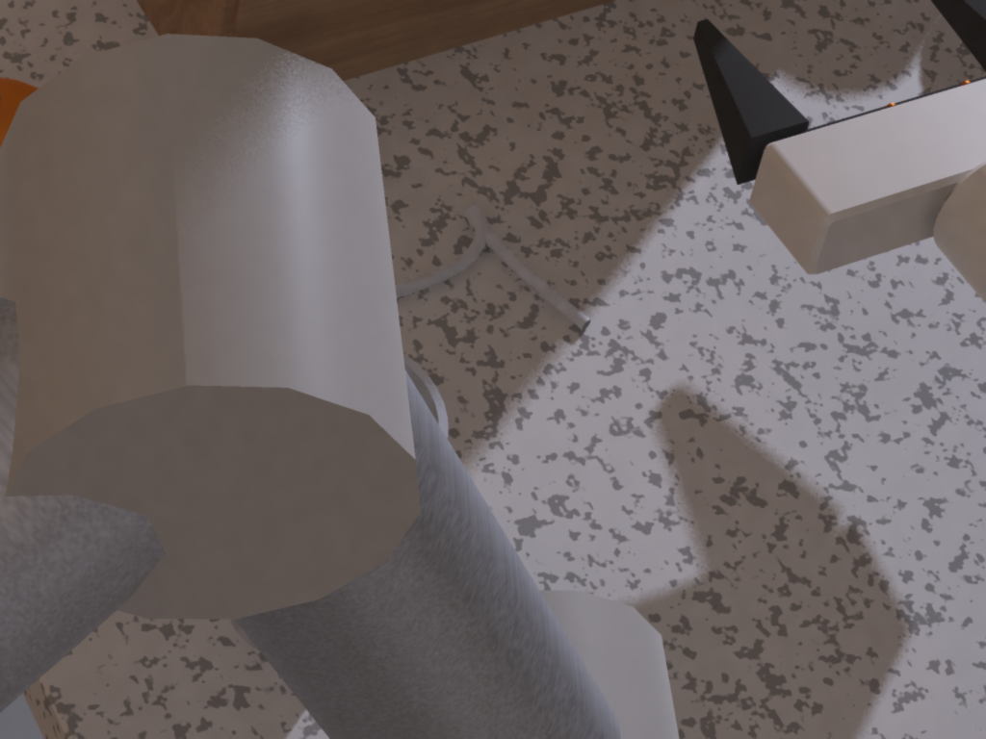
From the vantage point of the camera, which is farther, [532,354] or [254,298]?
[532,354]

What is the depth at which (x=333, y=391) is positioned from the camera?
0.581 meters

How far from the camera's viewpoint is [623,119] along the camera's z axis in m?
1.164

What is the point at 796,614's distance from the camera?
1030 mm

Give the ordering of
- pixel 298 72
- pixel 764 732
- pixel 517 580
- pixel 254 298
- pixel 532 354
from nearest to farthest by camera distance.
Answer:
pixel 254 298 < pixel 298 72 < pixel 517 580 < pixel 764 732 < pixel 532 354

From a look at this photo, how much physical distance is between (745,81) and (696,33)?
0.037m

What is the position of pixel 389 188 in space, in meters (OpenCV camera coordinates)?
(-0.040, -0.071, 1.118)

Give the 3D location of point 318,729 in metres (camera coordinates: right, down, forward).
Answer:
(-0.059, 0.121, 0.965)

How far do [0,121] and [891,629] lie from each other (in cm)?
36.7

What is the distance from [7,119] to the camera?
1016mm

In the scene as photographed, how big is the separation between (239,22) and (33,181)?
472 millimetres

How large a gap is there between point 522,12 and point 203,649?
33.3 cm

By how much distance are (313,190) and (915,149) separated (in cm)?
45.0

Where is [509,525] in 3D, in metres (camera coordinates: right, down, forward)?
(0.006, 0.056, 1.031)

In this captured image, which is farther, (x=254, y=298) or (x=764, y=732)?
(x=764, y=732)

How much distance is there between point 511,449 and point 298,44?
187 millimetres

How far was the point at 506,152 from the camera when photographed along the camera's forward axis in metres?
1.141

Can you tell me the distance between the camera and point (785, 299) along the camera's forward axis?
112.1 cm

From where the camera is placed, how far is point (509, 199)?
112.6cm

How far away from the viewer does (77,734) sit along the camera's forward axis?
94.8cm

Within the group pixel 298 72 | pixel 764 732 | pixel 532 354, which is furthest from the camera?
pixel 532 354

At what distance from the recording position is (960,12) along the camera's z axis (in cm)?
109.6

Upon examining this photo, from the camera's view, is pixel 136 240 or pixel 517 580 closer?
pixel 136 240
